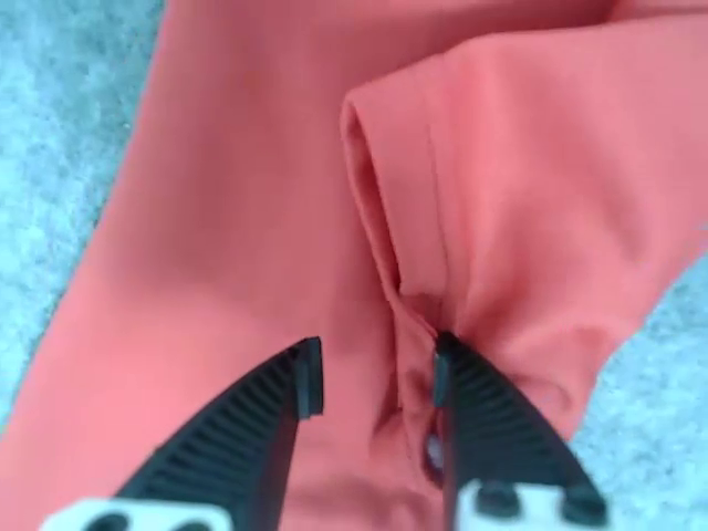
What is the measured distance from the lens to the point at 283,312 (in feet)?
0.442

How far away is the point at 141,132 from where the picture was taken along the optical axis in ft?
0.397

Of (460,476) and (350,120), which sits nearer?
(460,476)

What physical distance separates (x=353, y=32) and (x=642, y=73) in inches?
2.40

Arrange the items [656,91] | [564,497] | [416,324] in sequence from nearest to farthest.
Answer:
[564,497] → [656,91] → [416,324]

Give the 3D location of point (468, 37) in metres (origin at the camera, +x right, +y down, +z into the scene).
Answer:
(0.025, -0.051, 0.110)

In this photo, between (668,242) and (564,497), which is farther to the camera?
(668,242)

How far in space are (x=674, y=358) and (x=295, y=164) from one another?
0.377 feet

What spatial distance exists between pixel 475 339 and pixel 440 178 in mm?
41

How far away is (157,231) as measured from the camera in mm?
128

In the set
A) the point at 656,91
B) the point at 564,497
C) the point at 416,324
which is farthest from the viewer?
the point at 416,324

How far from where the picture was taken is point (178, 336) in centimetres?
13.7

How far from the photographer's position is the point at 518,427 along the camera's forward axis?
94mm

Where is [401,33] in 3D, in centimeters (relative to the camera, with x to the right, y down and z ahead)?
(1.1, -5.2, 11.2)

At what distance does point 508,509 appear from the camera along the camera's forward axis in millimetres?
75

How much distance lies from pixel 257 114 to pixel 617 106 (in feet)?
0.259

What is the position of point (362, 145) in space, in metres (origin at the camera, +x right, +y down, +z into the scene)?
(0.002, -0.027, 0.112)

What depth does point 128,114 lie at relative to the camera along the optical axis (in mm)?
121

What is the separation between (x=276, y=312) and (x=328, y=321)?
0.014m

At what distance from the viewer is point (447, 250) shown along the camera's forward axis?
0.391 ft

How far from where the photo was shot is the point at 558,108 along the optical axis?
0.104m

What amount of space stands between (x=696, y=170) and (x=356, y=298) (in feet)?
0.269
